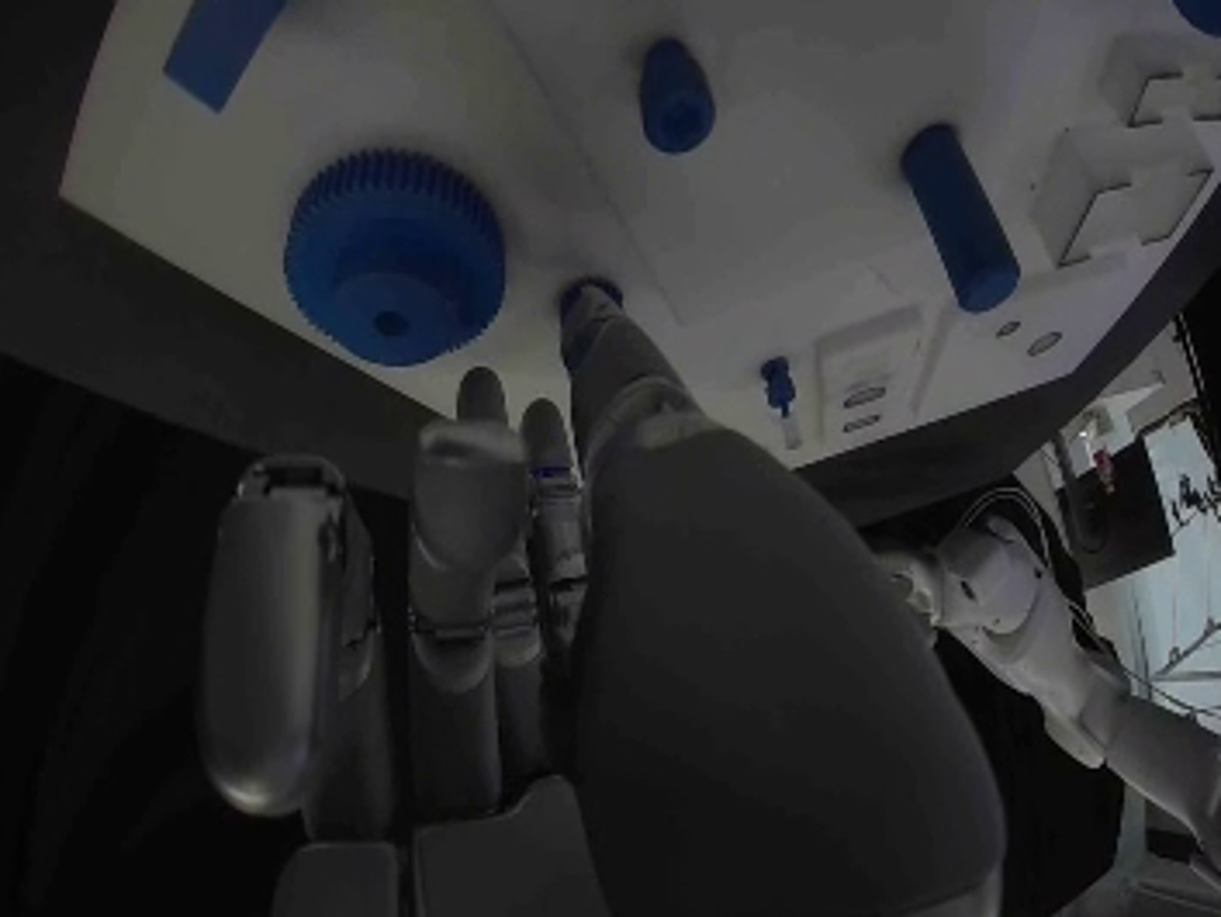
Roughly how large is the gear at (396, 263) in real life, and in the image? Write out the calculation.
Physical size ≈ 5.0 cm
Endpoints: (396, 150), (396, 368)
Size in the image = 368 − 150 = 218 px
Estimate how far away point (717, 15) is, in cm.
6.7
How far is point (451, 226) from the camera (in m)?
0.097
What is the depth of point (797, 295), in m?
0.167
